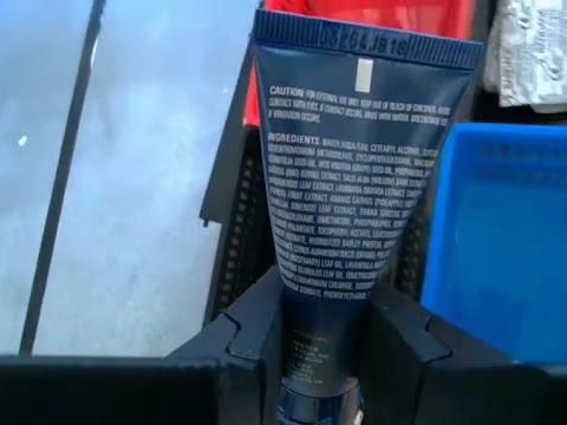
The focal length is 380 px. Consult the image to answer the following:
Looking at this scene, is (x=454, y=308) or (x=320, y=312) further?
(x=454, y=308)

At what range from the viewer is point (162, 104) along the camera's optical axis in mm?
1381

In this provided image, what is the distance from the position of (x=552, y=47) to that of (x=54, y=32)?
197.0 cm

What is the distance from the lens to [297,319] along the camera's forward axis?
83 mm

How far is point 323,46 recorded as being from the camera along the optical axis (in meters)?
0.067

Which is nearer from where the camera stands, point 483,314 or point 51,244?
point 483,314

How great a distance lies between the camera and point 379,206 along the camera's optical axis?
2.94 inches

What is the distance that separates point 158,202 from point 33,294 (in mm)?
646

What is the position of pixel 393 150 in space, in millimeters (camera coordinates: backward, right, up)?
(-71, 20, 12)

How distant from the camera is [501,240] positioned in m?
0.215

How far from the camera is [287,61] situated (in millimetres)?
69

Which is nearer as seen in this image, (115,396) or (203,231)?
(115,396)

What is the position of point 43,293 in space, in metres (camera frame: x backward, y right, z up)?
(-1.430, -0.915, -0.308)

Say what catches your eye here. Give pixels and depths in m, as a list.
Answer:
- dark navy tube (352,190): 0.073 m

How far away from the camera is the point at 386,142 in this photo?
0.232 feet

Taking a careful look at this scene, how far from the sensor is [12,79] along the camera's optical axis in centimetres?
169.5

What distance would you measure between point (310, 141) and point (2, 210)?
1909 millimetres

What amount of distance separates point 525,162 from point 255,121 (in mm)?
142
